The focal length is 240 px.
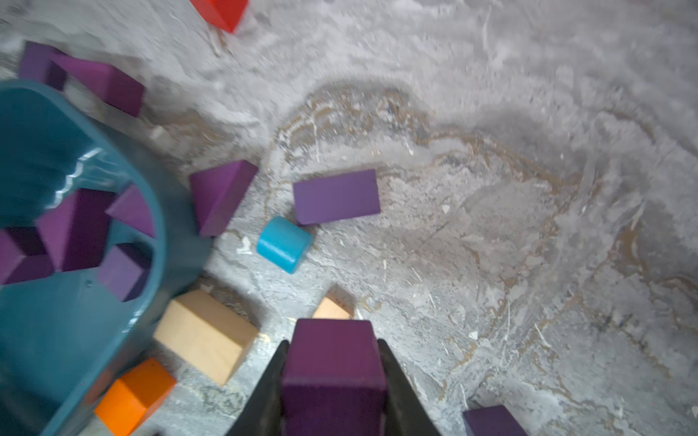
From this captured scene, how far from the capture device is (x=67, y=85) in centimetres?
21.7

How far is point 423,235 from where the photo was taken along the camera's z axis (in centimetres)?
18.0

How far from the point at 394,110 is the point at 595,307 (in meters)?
0.189

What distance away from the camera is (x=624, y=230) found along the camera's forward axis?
0.166m

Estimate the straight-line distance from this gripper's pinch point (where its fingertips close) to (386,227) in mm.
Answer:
104

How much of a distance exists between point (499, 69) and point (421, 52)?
5.7cm

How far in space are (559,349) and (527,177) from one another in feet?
0.371

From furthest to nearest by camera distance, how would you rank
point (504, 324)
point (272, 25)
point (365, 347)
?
point (272, 25) > point (504, 324) > point (365, 347)

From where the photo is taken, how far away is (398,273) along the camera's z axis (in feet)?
0.592

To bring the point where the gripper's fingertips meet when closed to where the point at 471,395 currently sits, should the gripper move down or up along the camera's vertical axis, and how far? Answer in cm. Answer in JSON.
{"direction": "down", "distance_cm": 6.9}

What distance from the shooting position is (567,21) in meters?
0.174

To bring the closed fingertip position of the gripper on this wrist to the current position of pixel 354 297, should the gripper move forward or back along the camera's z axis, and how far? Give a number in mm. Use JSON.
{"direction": "forward", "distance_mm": 88}

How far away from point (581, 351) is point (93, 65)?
396mm

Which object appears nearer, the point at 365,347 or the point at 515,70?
the point at 365,347

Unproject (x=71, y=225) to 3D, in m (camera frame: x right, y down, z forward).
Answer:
(-0.190, 0.007, 0.176)

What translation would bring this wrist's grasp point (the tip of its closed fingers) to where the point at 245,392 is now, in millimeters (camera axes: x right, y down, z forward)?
(-69, 78, 94)

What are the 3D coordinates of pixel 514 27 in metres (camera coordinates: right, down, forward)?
(0.132, -0.127, 0.178)

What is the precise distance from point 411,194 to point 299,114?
104 mm

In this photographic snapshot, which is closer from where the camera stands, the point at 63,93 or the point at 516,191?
the point at 516,191

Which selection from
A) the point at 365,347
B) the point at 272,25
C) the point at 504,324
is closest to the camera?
the point at 365,347

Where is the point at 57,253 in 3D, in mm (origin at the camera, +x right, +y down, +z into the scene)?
(-200, 27, 176)

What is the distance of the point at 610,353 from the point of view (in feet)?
0.539

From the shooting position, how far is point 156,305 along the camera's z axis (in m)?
0.147

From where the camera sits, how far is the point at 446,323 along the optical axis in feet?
0.576

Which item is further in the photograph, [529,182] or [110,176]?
[110,176]

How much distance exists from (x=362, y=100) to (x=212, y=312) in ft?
0.608

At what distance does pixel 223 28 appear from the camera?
199 millimetres
